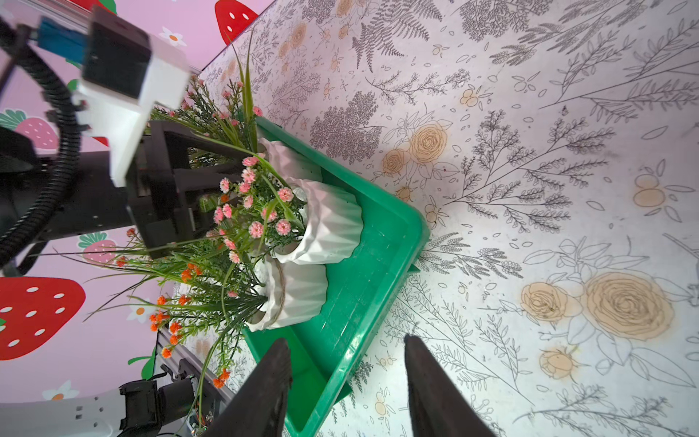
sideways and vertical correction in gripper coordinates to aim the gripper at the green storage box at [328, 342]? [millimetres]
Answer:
Move 22 mm left and 183 mm down.
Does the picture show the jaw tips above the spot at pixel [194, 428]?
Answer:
Yes.
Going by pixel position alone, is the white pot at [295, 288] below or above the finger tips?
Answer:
The white pot at [295, 288] appears above the finger tips in the frame.
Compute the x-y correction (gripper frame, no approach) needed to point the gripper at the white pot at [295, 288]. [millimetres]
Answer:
It's 58 mm left and 105 mm down.
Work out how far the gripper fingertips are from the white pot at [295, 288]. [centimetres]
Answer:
Something like 19.1 cm.
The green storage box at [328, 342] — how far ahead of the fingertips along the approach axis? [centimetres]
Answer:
14.6 cm ahead.
